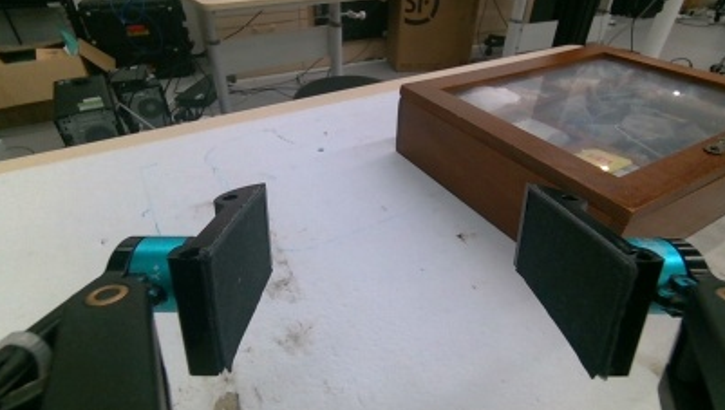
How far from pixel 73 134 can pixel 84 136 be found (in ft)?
0.10

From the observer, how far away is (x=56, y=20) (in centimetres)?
239.5

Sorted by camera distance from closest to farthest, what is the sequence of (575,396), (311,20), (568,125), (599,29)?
(575,396) → (568,125) → (311,20) → (599,29)

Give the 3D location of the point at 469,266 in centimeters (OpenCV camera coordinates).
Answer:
(6.4, 3.7, 23.5)

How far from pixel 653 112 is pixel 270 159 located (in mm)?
305

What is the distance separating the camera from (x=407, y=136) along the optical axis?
12.83 inches

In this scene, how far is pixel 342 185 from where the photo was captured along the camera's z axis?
1.001 feet

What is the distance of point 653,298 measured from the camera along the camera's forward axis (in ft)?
0.24

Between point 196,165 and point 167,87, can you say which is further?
point 167,87

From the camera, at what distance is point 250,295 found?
0.09 meters

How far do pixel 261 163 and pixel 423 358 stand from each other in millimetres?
215

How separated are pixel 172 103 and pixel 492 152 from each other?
2.27m

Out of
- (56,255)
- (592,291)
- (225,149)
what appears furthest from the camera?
(225,149)

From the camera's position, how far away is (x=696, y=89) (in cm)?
34.1

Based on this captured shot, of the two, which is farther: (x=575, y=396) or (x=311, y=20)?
(x=311, y=20)

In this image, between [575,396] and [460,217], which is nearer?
[575,396]

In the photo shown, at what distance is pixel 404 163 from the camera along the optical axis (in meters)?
0.33

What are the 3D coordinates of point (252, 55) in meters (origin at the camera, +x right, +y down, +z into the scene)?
(-0.485, -0.661, 1.711)

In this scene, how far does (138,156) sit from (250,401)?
0.26 m

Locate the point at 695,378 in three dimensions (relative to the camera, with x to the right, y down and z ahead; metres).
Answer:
(0.054, 0.028, 0.064)

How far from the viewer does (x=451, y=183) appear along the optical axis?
0.29 m

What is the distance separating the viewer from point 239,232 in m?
0.09

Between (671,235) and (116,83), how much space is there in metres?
1.70
